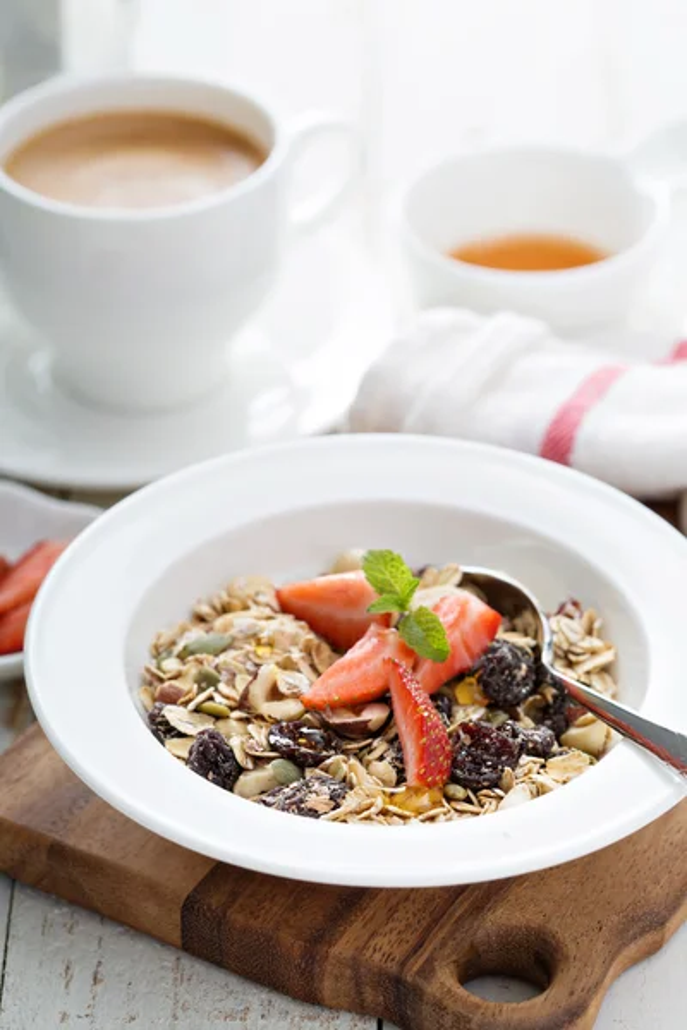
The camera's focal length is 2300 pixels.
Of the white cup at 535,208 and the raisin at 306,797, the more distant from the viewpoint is the white cup.
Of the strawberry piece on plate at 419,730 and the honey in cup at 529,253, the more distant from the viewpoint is the honey in cup.
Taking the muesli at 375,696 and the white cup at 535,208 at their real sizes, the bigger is the muesli.
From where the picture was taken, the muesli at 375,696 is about 55 centimeters away.
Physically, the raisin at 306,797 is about 2 centimeters in length.
